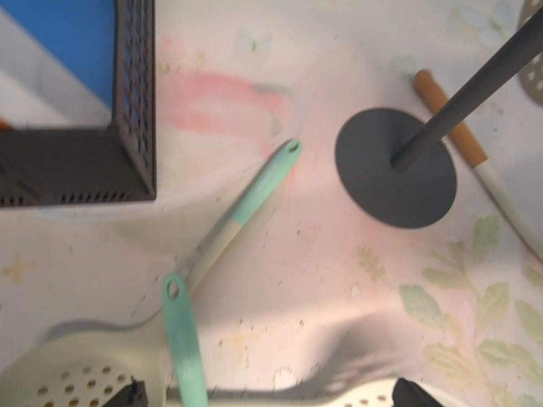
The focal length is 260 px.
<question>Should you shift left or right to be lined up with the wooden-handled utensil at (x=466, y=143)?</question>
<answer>Right.</answer>
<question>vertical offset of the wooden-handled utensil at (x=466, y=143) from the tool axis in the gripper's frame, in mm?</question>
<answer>Up by 43mm.</answer>
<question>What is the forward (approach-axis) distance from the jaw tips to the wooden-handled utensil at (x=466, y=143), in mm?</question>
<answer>250mm.</answer>
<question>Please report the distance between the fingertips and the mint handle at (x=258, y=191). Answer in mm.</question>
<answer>178mm.</answer>
